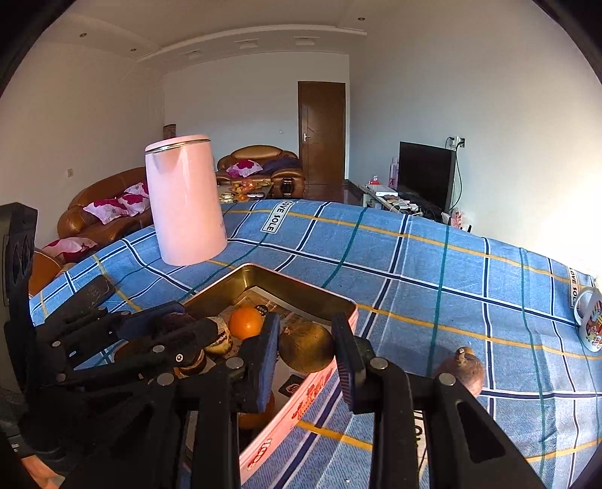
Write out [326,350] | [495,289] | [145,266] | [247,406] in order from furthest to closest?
1. [145,266]
2. [495,289]
3. [326,350]
4. [247,406]

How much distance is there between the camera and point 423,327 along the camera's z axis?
23.3 cm

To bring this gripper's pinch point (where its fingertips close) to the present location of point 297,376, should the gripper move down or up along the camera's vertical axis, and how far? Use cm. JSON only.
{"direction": "down", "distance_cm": 6.9}

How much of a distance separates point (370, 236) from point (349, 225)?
0.04 meters

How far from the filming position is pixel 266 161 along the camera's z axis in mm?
3523

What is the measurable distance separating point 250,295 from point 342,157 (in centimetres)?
441.8

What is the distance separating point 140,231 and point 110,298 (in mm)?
196

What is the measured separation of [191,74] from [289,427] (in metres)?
5.05

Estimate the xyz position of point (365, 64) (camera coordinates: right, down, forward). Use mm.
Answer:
(931, -2912, 2448)

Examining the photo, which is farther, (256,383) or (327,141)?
(327,141)

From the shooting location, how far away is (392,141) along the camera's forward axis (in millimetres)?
2269

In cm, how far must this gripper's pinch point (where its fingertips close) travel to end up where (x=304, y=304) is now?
13.0

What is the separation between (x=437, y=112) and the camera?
1.35 m

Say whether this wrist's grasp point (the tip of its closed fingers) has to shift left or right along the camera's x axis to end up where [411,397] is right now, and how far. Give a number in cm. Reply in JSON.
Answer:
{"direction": "right", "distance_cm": 3.3}

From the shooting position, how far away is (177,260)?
1.180 feet

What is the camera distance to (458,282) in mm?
285

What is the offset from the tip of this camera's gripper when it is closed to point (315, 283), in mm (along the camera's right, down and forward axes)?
(16, -3, 186)

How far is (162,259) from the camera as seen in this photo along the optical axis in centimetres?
37.8

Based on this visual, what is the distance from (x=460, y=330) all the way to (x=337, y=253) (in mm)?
217

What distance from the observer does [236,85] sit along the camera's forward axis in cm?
320.0

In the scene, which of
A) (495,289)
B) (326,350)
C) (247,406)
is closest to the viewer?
(247,406)

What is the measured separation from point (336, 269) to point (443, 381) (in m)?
0.28

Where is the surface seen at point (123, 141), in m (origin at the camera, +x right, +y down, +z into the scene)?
(-2.772, -1.811, 2.384)

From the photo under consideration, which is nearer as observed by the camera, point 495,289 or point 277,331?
point 277,331

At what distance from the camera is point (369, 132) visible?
2.90 metres

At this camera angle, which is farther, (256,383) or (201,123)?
(201,123)

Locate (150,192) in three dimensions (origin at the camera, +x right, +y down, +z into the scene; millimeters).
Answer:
(-260, -113, 317)
